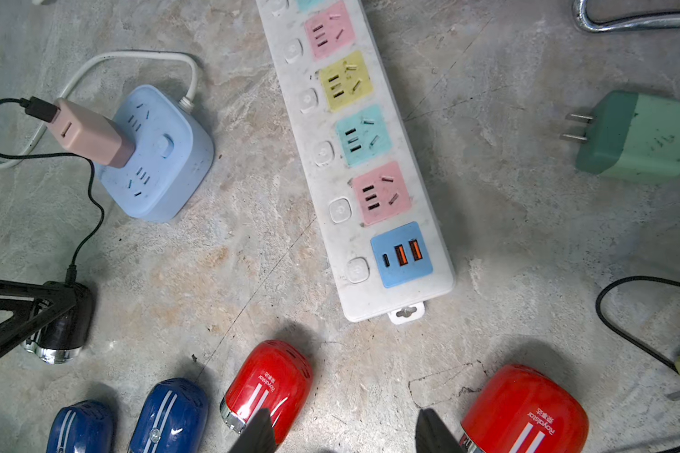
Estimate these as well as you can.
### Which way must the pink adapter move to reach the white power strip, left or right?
right

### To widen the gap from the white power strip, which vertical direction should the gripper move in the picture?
down

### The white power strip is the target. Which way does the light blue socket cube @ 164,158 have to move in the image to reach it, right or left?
right

